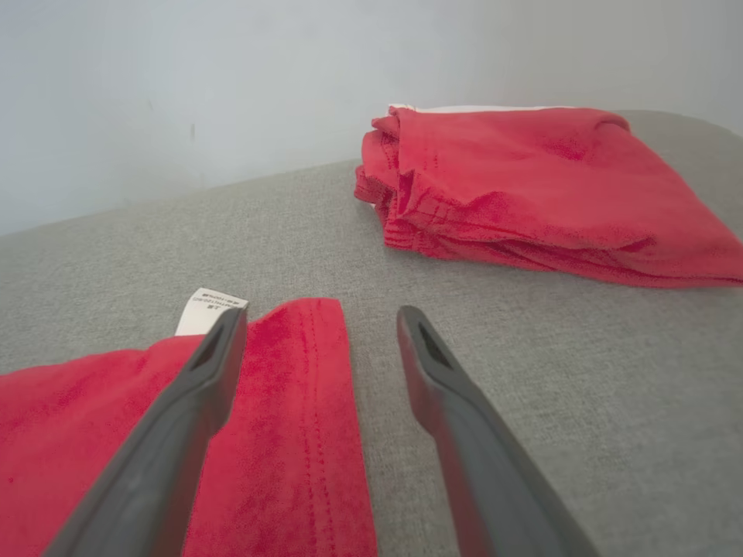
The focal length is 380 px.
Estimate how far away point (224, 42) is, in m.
0.357
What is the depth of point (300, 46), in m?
0.365
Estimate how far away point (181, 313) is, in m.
0.180
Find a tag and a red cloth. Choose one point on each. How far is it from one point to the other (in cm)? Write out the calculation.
Tag: at (209, 302), depth ≈ 17.6 cm
Red cloth: at (532, 190), depth ≈ 16.3 cm
Offset in the image plane ≈ 15.1 cm
Depth offset = 17.6 − 16.3 = 1.3 cm
Distance = √(offset in the image plane² + depth offset²) = √(15.1² + 1.3²) = 15.2 cm
